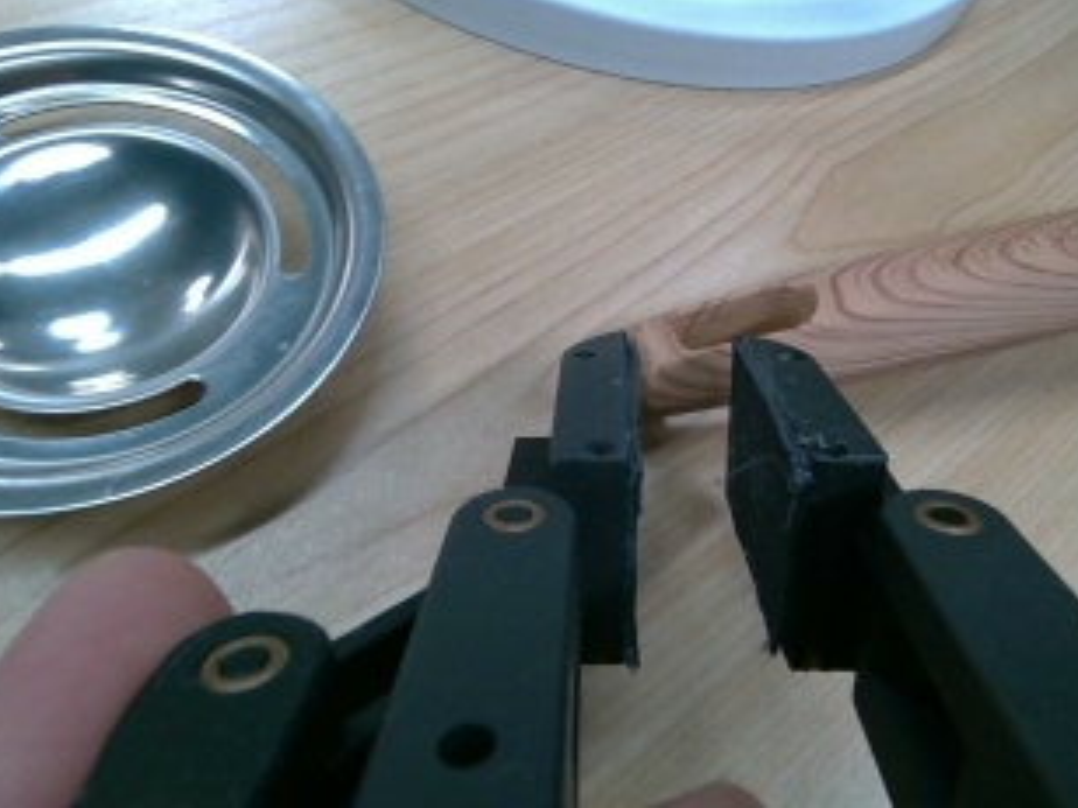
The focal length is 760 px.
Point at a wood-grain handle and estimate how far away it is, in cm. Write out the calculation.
Location: (967, 292)
Opposite edges: (961, 237), (984, 346)
Size in pixels = √((984 − 961)² + (346 − 237)²) = 111 px
True size ≈ 1.8 cm
Distance = focal length × true size ÷ size in pixels = 760 × 1.8 ÷ 111 = 12.3 cm
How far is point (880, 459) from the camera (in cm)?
7.0
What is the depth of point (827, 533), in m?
0.072
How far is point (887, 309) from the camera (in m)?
0.110
